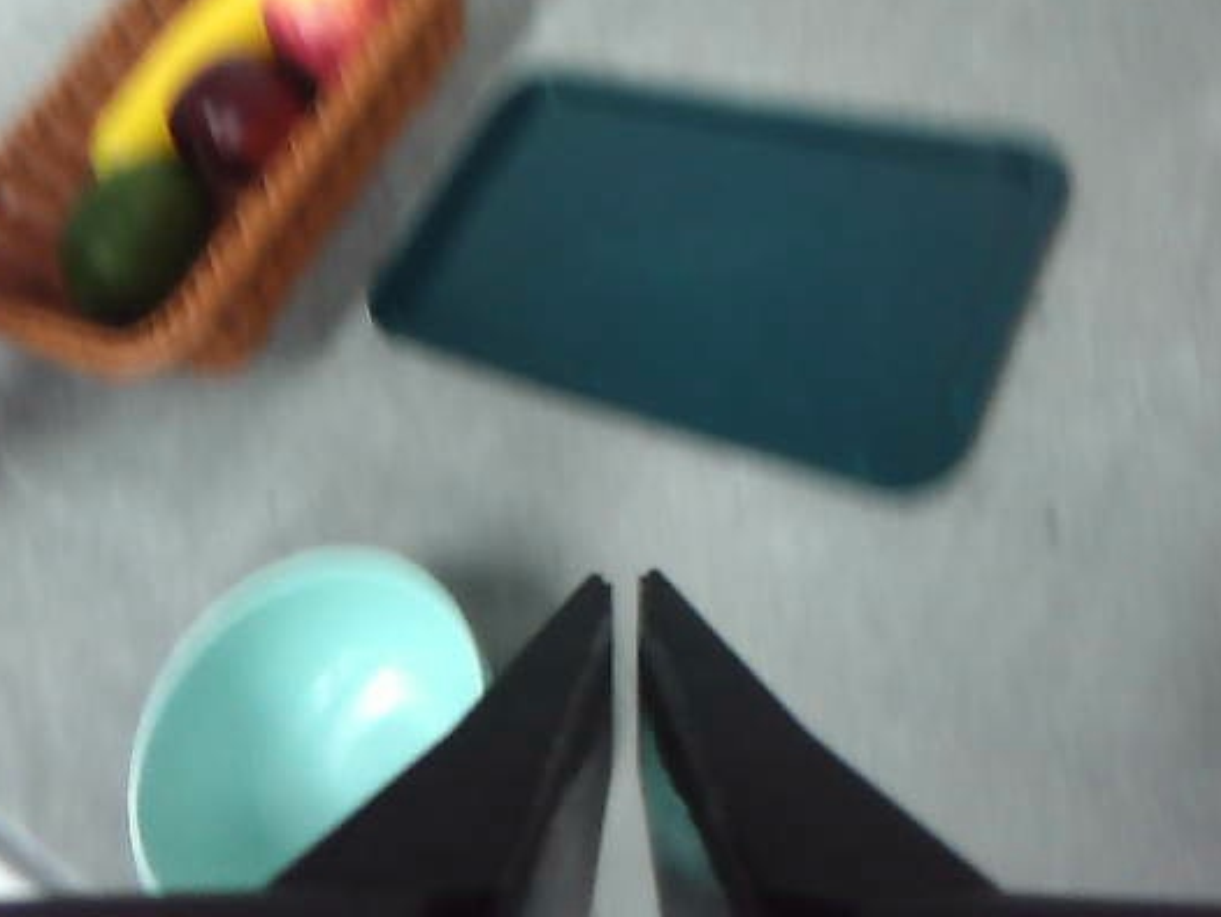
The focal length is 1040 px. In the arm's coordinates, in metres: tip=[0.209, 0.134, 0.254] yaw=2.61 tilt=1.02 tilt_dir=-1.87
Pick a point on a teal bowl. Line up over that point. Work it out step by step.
Teal bowl: at (305, 716)
Where the gripper would land: (893, 898)
Gap right in the picture ≈ -0.196 m
Gap up in the picture ≈ 0.062 m
Picture right, in the arm's axes = (cos(yaw), sin(yaw)) = (cos(2.61), sin(2.61)) = (-0.862, 0.507)
Picture up, in the arm's axes = (-sin(yaw), cos(yaw)) = (-0.507, -0.862)
Move = gap right * picture right + gap up * picture up = -0.196 * (-0.862, 0.507) + 0.062 * (-0.507, -0.862) = (0.138, -0.153) m
Goal = tip + move = (0.209, 0.134) + (0.138, -0.153) = (0.347, -0.019) m
Distance to move = sqrt(0.138^2 + (-0.153)^2) = 0.206 m
Already lined up (within 0.02 m)? 0.206 >= 0.02, so no
